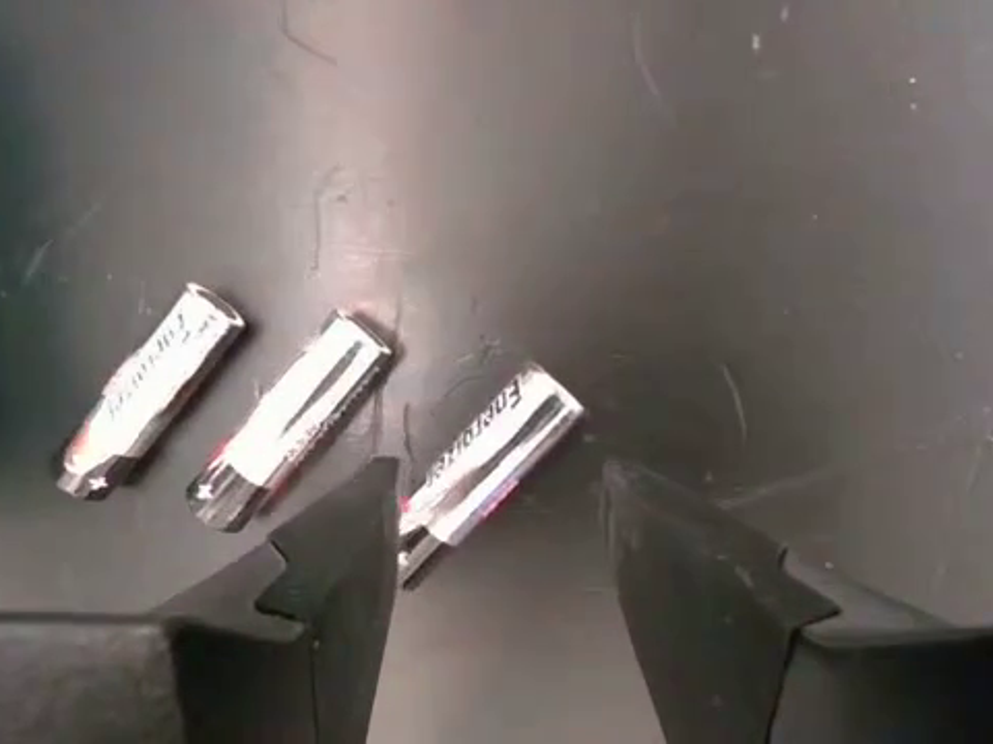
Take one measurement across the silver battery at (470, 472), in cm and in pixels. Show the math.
Physical size ≈ 1.4 cm
Opposite edges: (447, 451), (500, 500)
Apparent size = √((500 − 447)² + (500 − 451)²) = 72 px
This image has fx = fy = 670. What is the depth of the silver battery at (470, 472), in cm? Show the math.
Depth = focal length × physical size ÷ apparent size = 670 × 1.4 ÷ 72 = 13.0 cm
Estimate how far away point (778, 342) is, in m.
0.132
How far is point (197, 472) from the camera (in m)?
0.144
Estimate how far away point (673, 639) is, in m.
0.080
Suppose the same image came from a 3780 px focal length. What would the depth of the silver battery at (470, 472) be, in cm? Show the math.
Depth = focal length × physical size ÷ apparent size = 3780 × 1.4 ÷ 72 = 73.5 cm
